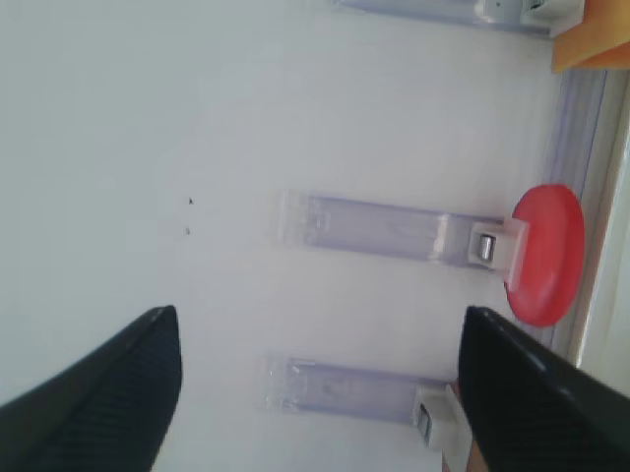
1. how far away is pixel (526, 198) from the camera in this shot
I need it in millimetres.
290 millimetres
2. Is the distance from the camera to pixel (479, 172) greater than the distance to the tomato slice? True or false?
true
